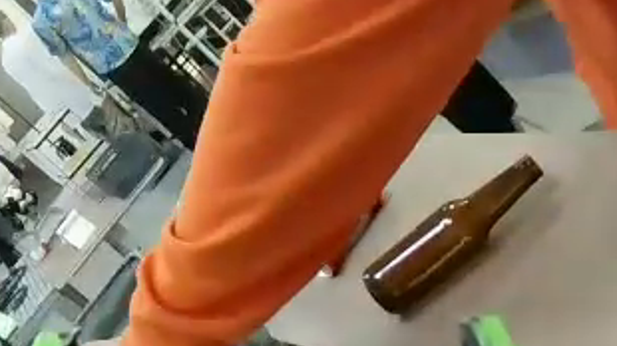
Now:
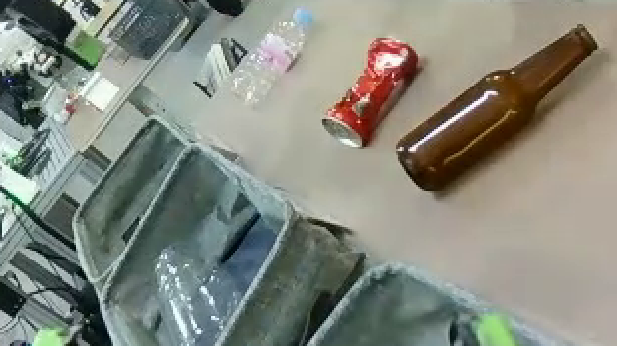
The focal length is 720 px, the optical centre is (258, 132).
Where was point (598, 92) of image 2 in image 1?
[545, 215]
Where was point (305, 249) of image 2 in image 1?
out of view
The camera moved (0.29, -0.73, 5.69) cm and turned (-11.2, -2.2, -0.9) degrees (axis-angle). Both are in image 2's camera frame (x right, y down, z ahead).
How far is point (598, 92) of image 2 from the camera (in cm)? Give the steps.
Match in image 1: (545, 215)
Lens distortion: too large to triangulate
Depth by eye ≈ 53.6 cm
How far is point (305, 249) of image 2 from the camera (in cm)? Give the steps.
Match in image 1: out of view, so can't triangulate
Depth by eye ≈ 55.4 cm
